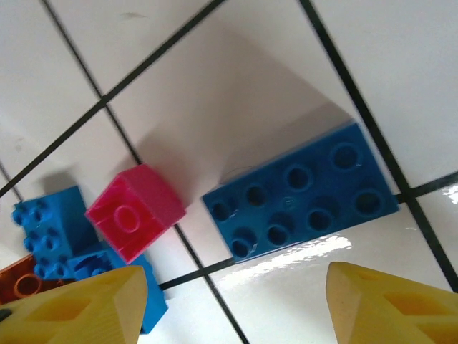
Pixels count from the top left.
From the wrist camera's view, on which side of the gripper, left or right, could another object sit while sharing the single pink lego at pixel column 134, row 211's side? left
To lose sight of the long blue lego at pixel column 300, row 190 as quickly as possible by panning, which way should the camera go, left or right? left
Relative to the long blue lego at pixel column 300, row 190, is steering to the left a move away from or toward it? away from
